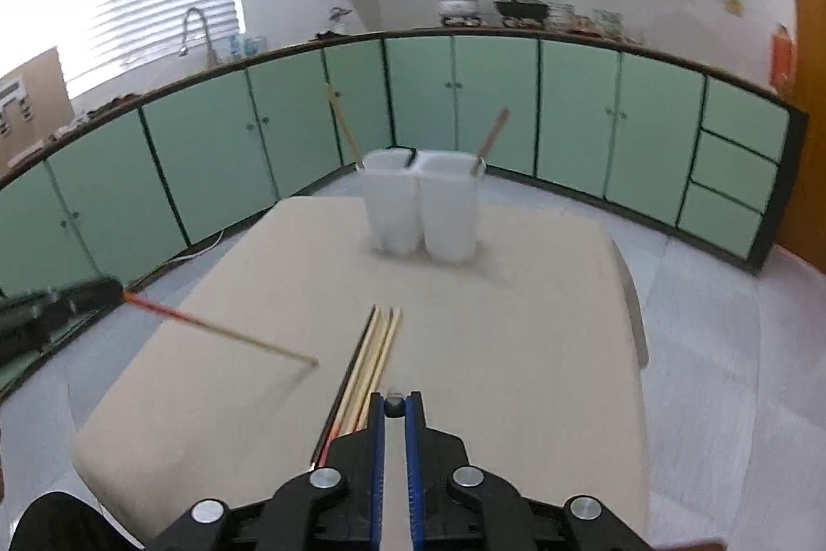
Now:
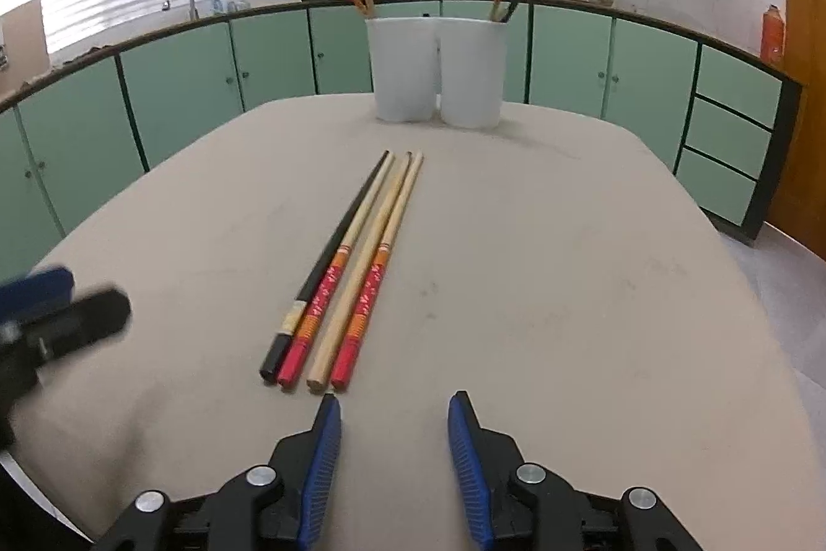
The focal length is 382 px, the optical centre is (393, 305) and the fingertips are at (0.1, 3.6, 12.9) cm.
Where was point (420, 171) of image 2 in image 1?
[398, 330]
